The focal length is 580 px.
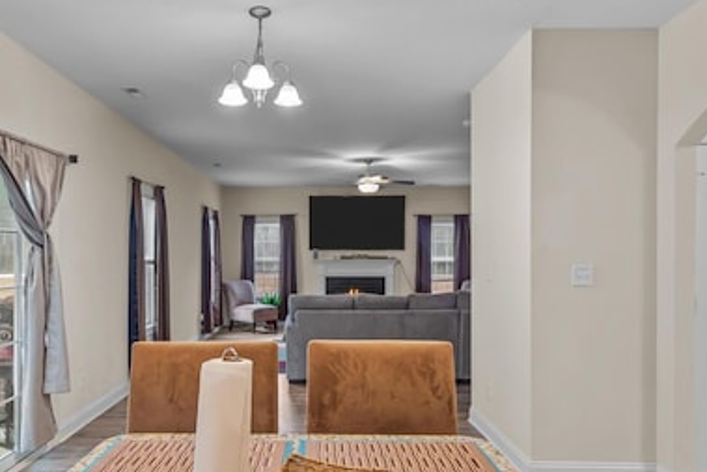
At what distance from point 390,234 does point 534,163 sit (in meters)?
6.52

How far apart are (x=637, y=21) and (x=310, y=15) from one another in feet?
5.81

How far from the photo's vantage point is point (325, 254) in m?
10.1

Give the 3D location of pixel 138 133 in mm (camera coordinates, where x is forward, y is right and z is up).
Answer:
(5450, -2092, 992)

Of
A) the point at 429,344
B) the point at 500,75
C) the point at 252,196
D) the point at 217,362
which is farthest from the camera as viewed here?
the point at 252,196

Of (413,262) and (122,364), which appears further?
(413,262)

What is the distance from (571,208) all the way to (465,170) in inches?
203

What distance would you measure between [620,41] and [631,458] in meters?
2.34

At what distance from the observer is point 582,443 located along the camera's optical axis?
3.37m

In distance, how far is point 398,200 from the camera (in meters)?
9.95

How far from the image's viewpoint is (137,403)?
1.74m

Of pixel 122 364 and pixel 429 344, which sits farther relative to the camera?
pixel 122 364

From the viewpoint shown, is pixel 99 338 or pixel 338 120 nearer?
pixel 99 338

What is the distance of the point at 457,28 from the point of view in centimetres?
328

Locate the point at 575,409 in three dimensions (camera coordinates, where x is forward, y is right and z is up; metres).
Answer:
(3.38, 1.24, -0.99)

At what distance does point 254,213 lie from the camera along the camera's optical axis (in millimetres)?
10134

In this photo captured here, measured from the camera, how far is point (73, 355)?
3939 millimetres

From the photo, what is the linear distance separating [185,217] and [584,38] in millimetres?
5471

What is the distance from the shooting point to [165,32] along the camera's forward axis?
10.3 ft

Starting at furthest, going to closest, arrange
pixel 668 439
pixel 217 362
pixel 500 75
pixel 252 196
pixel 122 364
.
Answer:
pixel 252 196, pixel 122 364, pixel 500 75, pixel 668 439, pixel 217 362

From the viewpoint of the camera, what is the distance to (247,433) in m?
0.86

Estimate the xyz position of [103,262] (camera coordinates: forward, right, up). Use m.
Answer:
(4.52, -2.04, -0.21)

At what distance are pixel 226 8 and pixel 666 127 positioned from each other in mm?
2431
